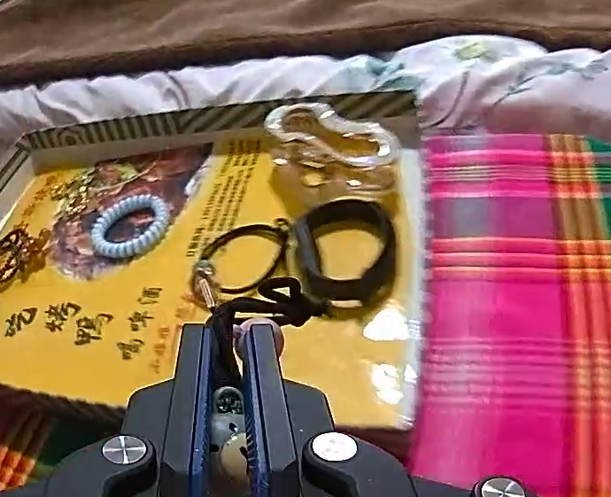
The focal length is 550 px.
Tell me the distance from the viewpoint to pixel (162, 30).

70.4 centimeters.

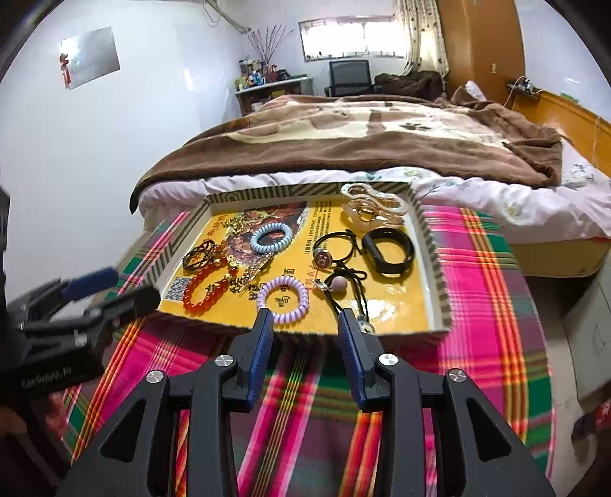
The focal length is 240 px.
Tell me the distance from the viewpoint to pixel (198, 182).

60.6 centimeters.

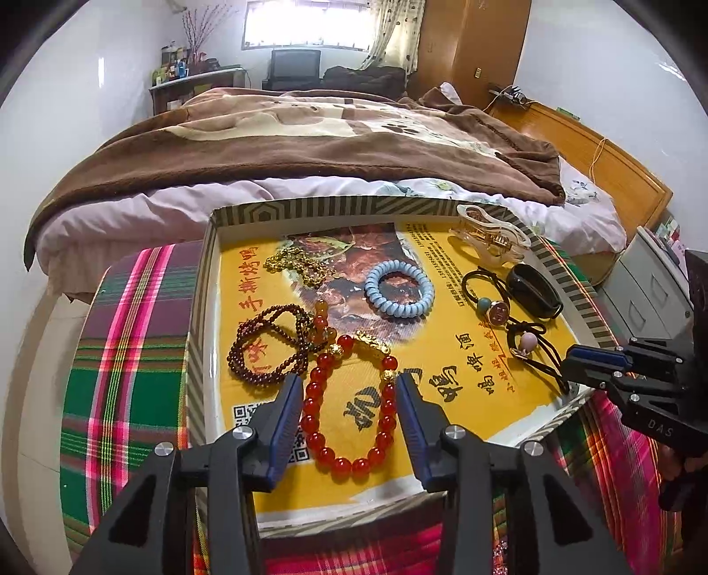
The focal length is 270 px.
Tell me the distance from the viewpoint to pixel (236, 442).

7.2 centimeters.

